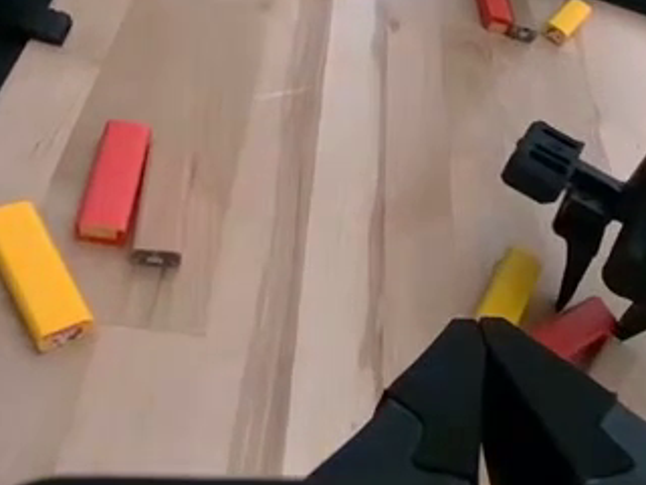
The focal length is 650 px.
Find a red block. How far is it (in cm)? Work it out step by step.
Pixel: (114, 186)
Edges: (90, 176), (137, 187)
Apparent size = sqrt((137 - 90)**2 + (187 - 176)**2) = 48 px
Actual size ~ 2.4 cm
Depth = focal length * actual size / apparent size = 650 * 2.4 / 48 = 32.5 cm
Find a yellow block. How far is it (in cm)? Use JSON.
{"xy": [45, 296], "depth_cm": 29.2}
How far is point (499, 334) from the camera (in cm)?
9.6
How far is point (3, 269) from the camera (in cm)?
29.5
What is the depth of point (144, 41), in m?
0.427
